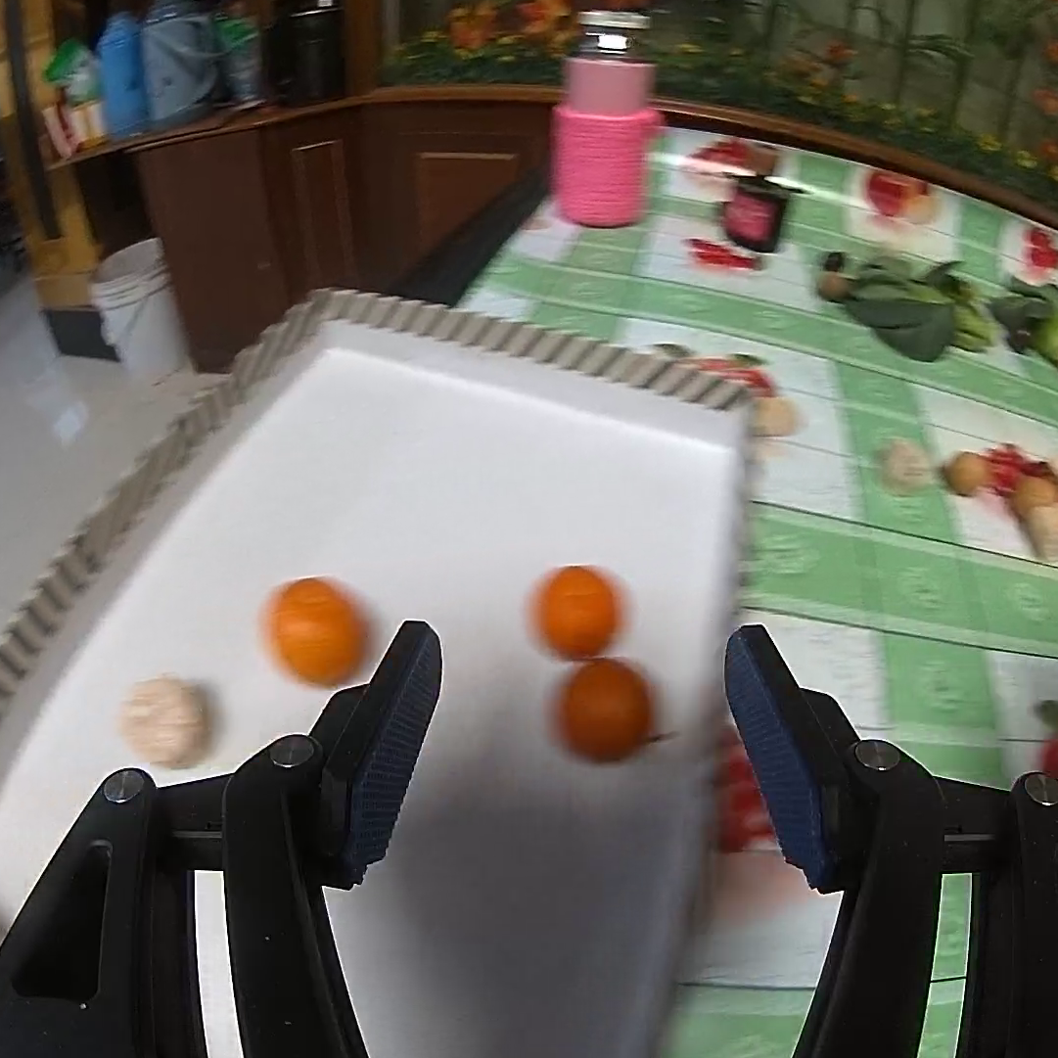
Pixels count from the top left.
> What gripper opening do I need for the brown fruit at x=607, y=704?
about 2.7 cm
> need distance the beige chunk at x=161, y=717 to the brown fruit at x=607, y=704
about 13.5 cm
